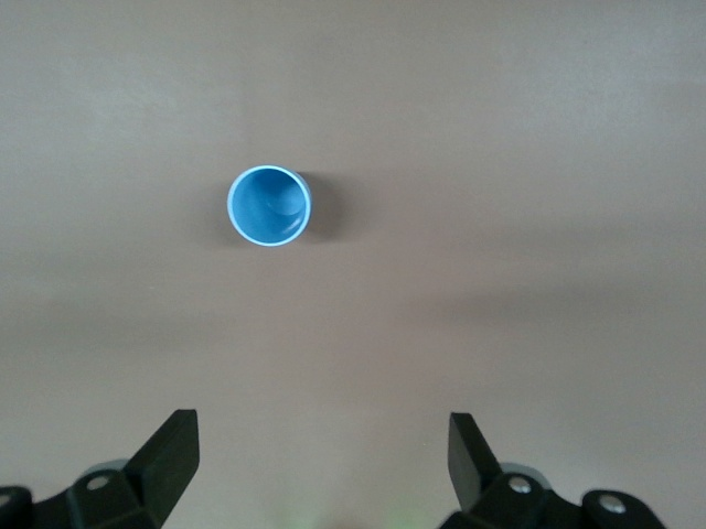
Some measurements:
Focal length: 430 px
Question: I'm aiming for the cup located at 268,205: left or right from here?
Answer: Left

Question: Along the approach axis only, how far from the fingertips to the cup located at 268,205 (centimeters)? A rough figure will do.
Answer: Roughly 36 cm

